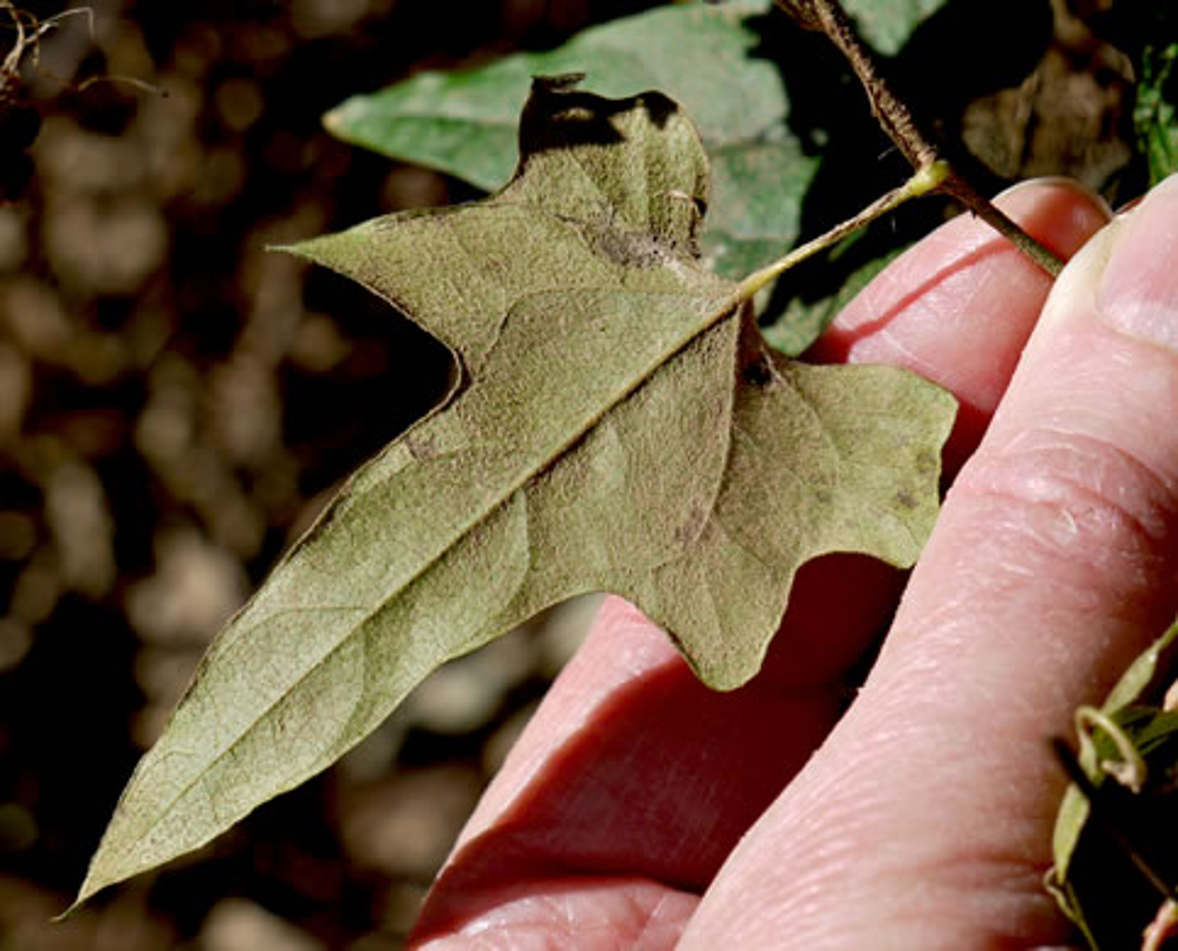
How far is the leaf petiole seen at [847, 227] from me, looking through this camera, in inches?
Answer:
6.8 in
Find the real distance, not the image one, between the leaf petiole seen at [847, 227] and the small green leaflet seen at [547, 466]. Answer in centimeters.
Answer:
3.0 cm
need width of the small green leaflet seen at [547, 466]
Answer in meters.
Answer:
0.047 m
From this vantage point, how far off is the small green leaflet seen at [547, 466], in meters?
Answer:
0.173 m
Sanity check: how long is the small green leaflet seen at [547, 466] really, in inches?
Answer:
2.8 in
